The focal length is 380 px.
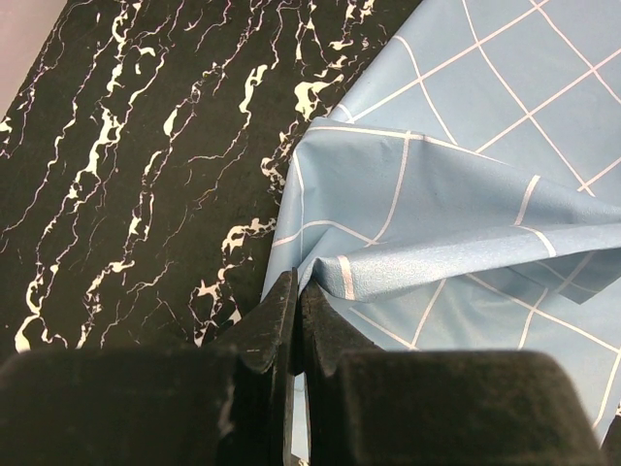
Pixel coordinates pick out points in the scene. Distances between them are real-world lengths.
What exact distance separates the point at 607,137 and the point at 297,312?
0.38 m

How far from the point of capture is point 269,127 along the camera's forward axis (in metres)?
0.35

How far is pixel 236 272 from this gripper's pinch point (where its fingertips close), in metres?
0.19

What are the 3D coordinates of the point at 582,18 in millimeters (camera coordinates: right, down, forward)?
(273, -212, 368)

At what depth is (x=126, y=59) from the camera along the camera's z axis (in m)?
0.36

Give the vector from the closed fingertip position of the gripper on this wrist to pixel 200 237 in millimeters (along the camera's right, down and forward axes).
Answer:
(-90, -17, 188)

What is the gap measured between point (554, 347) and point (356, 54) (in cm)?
31.7

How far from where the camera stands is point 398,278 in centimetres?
13.9

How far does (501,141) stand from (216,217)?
0.27m

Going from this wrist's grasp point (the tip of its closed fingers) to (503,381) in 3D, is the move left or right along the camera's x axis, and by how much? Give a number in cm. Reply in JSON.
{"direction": "right", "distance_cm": 1.9}

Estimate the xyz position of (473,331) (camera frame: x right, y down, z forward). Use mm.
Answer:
(145, 81, 321)

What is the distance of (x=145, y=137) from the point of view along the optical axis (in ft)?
1.15

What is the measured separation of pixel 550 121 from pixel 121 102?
1.320 feet

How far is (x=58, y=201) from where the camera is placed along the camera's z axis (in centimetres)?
34.1

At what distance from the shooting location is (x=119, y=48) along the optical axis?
36.2 centimetres

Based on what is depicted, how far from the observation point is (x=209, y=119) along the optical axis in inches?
13.88

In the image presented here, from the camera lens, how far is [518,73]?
14.04 inches

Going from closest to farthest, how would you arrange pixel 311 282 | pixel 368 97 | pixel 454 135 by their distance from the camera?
pixel 311 282 < pixel 368 97 < pixel 454 135

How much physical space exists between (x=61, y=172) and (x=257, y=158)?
180 mm

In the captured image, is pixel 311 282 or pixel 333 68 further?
pixel 333 68

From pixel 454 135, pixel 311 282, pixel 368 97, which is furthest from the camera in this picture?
pixel 454 135

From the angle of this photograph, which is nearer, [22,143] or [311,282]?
[311,282]

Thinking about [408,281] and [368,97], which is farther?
[368,97]

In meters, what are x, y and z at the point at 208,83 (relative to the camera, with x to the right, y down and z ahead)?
(-0.090, -0.144, 0.358)

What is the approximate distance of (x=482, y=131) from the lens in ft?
1.13

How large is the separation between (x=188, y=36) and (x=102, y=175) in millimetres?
157

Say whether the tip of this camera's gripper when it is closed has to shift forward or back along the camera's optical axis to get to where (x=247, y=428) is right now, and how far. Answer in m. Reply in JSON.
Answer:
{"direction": "back", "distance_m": 0.099}
